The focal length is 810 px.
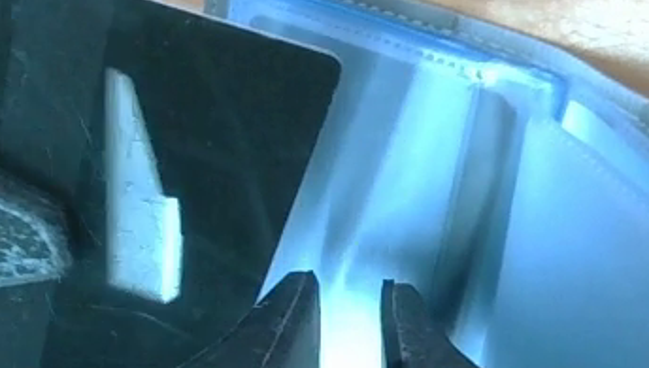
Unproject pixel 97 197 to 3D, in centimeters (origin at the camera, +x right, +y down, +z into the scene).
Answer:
(-3.7, 0.2, 13.7)

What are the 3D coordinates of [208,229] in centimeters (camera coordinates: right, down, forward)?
(-1.9, 0.8, 13.9)

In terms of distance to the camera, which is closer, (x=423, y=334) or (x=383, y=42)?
(x=423, y=334)

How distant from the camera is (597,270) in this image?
4.96 inches

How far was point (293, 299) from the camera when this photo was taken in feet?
0.424

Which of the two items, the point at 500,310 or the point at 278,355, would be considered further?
the point at 500,310

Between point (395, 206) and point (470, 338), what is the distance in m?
0.027

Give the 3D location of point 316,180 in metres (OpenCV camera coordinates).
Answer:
(-0.001, -0.001, 0.152)

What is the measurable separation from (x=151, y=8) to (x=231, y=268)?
4.5 centimetres

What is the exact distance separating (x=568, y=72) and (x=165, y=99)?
0.214ft

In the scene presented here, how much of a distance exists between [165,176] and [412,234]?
0.044 m

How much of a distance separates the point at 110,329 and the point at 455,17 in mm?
81

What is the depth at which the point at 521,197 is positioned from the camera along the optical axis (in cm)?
13.2

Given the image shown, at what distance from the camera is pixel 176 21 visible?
0.427ft

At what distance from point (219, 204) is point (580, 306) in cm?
6.2

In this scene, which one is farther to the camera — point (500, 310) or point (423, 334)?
point (500, 310)

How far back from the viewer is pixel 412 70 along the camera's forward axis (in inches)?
5.47

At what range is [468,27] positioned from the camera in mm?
139

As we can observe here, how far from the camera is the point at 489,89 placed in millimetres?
131

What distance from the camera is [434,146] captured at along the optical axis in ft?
0.455

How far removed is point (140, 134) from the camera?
134mm
